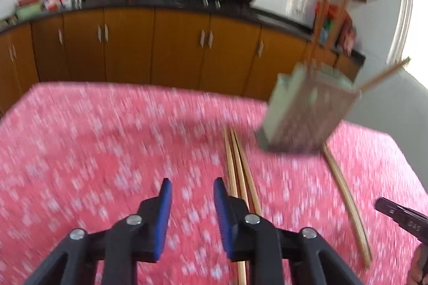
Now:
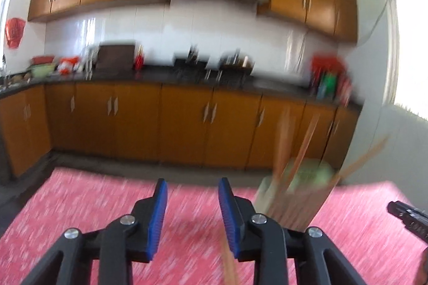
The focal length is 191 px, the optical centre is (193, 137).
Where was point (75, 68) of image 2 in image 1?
[64, 3]
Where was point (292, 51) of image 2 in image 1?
out of view
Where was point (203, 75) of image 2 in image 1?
[201, 2]
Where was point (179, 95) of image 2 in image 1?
[175, 19]
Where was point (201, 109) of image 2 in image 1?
[197, 35]
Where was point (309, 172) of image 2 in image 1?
[331, 77]
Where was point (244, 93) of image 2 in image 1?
[244, 22]
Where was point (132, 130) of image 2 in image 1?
[124, 57]
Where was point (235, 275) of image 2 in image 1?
[253, 189]
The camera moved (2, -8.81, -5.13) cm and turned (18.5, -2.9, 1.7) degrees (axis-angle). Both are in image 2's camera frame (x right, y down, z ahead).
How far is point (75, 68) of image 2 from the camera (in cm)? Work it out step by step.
Match in image 1: (64, 3)
Lens distortion: too large to triangulate
Estimated depth ~ 166.3 cm
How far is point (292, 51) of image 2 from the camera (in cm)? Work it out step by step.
Match in image 1: out of view, so can't triangulate
Estimated depth ~ 168.9 cm
